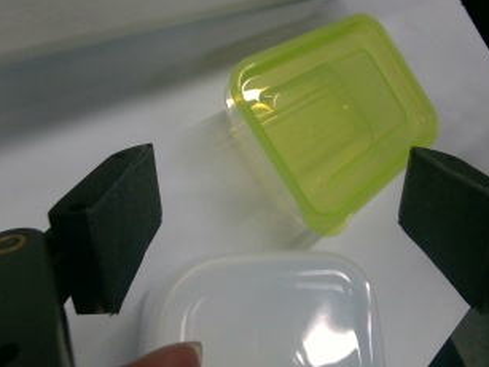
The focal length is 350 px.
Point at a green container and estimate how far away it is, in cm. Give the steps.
Location: (335, 120)
Endpoints: (253, 169), (410, 72)
Size in the image = √((410 - 253)² + (169 - 72)²) = 185 px
Physical size ≈ 14.1 cm
Distance = focal length × physical size / size in the image = 350 × 14.1 / 185 = 26.7 cm
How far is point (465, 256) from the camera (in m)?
0.085
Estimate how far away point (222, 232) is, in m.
0.219
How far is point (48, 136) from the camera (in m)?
0.189
